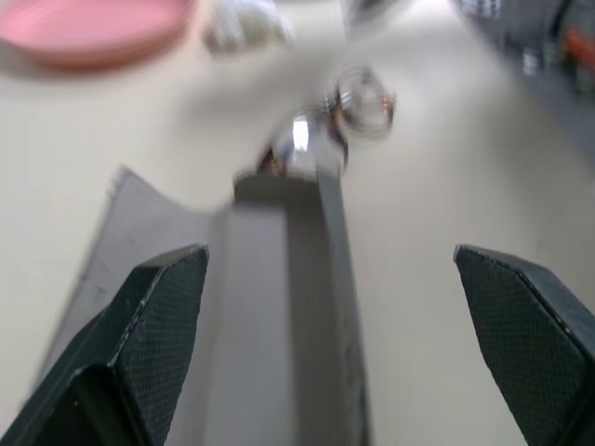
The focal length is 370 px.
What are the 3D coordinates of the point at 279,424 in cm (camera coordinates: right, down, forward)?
(-0.8, 7.8, 14.1)

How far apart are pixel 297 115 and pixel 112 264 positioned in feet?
0.535

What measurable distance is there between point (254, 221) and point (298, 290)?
0.166 ft

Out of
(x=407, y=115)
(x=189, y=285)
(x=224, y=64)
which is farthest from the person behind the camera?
(x=224, y=64)

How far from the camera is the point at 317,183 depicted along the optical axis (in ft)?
0.699

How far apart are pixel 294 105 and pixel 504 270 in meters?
0.233

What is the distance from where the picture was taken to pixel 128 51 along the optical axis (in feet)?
1.082

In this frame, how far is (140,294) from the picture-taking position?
0.066 metres

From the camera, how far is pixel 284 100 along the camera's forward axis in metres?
0.287

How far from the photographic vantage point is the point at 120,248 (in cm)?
19.4

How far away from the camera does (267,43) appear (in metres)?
0.356

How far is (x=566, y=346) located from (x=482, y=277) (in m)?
0.030

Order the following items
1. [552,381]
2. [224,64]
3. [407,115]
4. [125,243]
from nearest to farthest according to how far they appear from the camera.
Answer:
[552,381] < [125,243] < [407,115] < [224,64]

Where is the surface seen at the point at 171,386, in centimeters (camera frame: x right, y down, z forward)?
(-2.6, 3.3, 7.3)

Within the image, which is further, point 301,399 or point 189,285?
point 301,399

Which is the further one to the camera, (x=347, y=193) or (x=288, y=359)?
(x=347, y=193)

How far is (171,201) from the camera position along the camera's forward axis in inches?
8.59

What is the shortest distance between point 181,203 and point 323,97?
14.2 centimetres

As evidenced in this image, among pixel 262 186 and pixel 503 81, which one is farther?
pixel 503 81

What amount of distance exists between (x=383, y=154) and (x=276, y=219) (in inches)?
3.49

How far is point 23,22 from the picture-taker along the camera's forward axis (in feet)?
1.266

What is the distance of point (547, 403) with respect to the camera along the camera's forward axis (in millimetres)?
64

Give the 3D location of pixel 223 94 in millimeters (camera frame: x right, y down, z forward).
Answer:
(-62, -107, 299)
